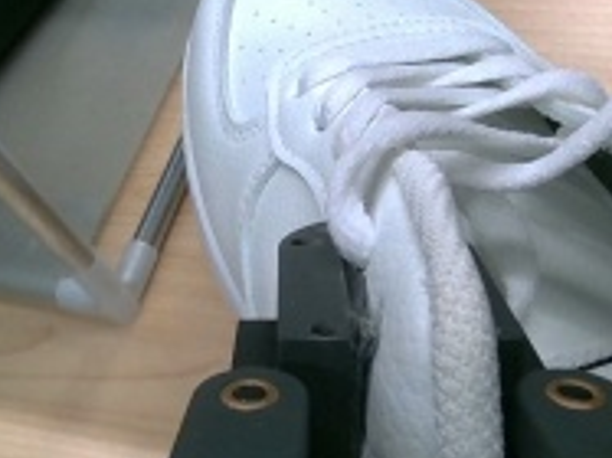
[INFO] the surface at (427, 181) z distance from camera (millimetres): 92
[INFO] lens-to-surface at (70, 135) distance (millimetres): 296
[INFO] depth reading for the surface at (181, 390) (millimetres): 229
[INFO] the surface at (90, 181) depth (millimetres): 280
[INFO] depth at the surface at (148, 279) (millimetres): 254
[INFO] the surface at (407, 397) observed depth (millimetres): 78
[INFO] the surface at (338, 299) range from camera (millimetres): 86
